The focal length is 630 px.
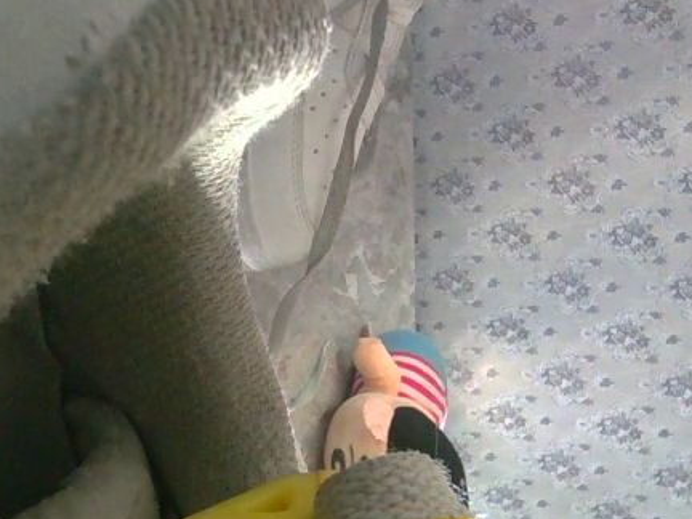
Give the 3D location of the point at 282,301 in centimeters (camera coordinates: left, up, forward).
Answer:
(3.5, -2.3, 34.4)

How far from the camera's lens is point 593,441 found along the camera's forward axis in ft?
2.54

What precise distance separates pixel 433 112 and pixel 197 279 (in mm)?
676

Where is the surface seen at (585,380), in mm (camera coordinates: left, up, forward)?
(-283, -143, 760)

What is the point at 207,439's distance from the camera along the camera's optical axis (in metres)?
0.11

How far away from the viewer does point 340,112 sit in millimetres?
253

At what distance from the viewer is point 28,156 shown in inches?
1.55

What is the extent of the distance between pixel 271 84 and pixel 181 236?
0.04 m

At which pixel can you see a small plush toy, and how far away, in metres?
[399,398], 0.430 metres

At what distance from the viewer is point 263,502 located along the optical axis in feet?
0.26

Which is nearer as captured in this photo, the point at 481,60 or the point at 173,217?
the point at 173,217

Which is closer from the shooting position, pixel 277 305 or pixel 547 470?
pixel 277 305

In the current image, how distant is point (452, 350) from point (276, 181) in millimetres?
591

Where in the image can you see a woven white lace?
(390, 497)

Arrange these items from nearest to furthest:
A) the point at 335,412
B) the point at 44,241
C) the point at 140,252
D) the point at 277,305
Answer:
1. the point at 44,241
2. the point at 140,252
3. the point at 277,305
4. the point at 335,412

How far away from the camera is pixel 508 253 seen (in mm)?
752

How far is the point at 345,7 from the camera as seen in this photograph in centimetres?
25.4

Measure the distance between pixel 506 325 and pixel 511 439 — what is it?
152 mm

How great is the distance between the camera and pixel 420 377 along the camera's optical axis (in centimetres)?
46.1
